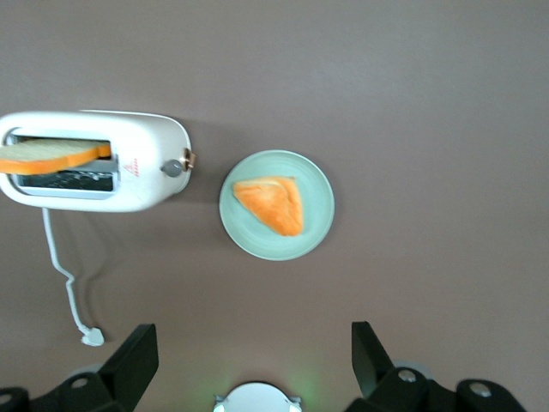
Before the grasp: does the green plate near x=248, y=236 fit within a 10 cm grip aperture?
No.
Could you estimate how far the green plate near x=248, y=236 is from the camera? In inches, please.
Its depth is about 24.0 in.
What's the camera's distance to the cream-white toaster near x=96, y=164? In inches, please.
I'd estimate 17.0 in.
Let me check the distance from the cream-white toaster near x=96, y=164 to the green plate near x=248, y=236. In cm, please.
About 27.8 cm.
